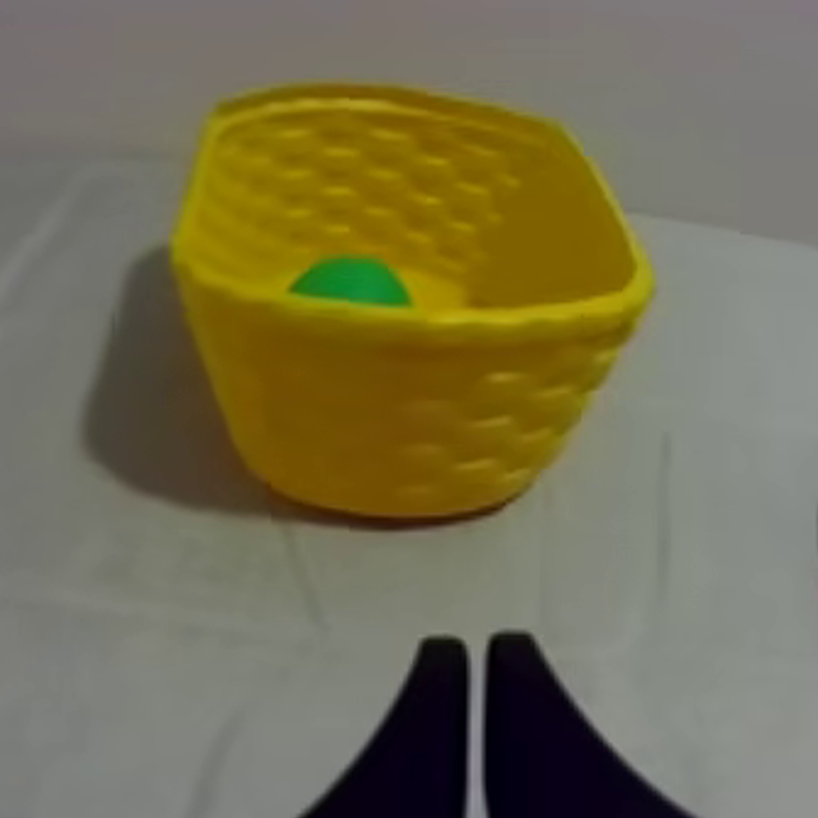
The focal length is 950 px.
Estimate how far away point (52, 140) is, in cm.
62.1
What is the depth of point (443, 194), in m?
0.521
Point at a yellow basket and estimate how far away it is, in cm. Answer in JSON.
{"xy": [401, 409], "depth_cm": 34.5}
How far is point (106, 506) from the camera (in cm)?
38.1
